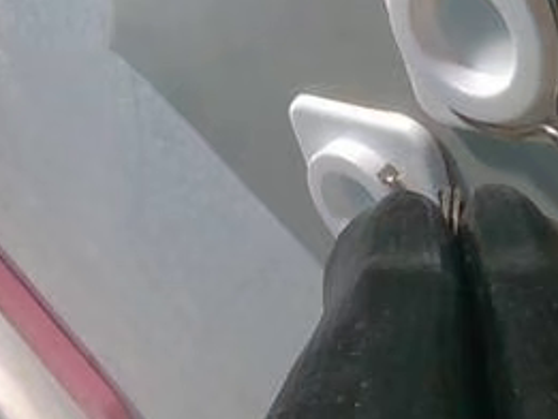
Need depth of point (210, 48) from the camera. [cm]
Estimated at 20.8 cm.

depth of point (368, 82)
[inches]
Approximately 6.4 in.

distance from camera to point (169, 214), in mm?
Depth: 309 mm.

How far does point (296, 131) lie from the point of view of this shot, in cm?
Somewhere near 18.2 cm.

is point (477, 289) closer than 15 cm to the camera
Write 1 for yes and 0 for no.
1

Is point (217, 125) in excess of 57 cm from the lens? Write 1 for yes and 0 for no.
0

